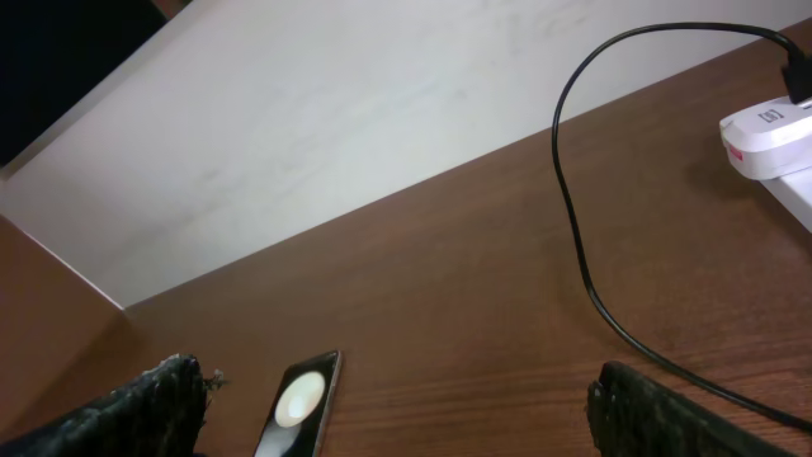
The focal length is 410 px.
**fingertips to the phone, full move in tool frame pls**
3.7 inches to the left, 9.4 inches down, 6.7 inches forward.

